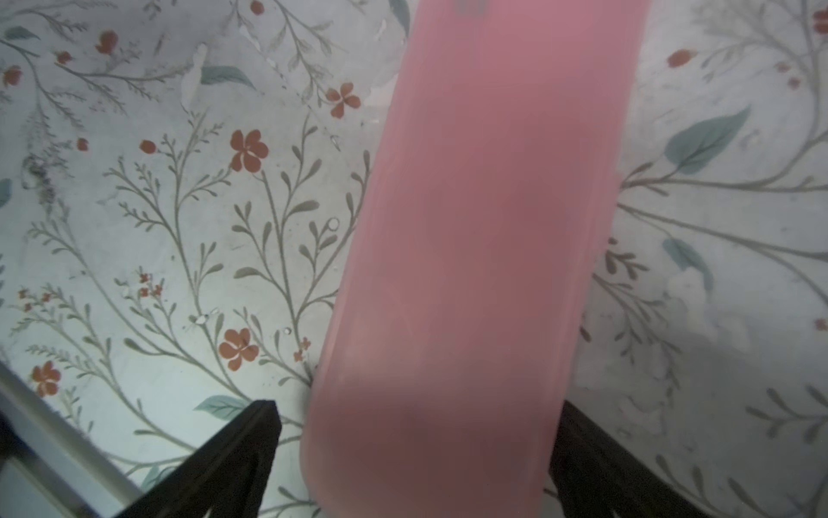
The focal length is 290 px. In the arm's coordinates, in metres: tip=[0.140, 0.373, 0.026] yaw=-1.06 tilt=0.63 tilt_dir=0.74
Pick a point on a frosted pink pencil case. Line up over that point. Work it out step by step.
Frosted pink pencil case: pixel (492, 201)
Spot straight below the gripper: (416, 408)
Error right in the image ≈ 0.030 m
Error up in the image ≈ 0.072 m
Image right, in the arm's axes = (cos(yaw), sin(yaw)) = (cos(-1.06), sin(-1.06)) = (0.489, -0.872)
Image up, in the arm's axes = (-sin(yaw), cos(yaw)) = (0.872, 0.489)
Move = error right * image right + error up * image up = 0.030 * (0.489, -0.872) + 0.072 * (0.872, 0.489) = (0.077, 0.009) m
Target = tip + move = (0.140, 0.373) + (0.077, 0.009) = (0.217, 0.382) m
Length of the move = sqrt(0.077^2 + 0.009^2) = 0.078 m
Lined up to begin with (within 0.02 m)? 0.078 >= 0.02, so no
